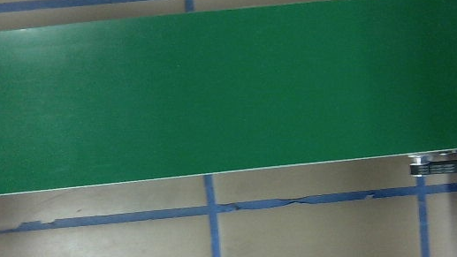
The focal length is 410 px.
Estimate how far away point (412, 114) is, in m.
0.38
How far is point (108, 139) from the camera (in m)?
0.37
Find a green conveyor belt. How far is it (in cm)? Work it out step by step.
Position in the image: (82, 104)
Endpoints: (243, 9), (258, 167)
Size in pixels = √((258 − 243)² + (167 − 9)²) = 159 px
Real size ≈ 14.3 cm
Distance from the camera = focal length × real size / size in pixels = 410 × 14.3 / 159 = 36.9 cm
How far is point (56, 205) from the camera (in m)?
0.45
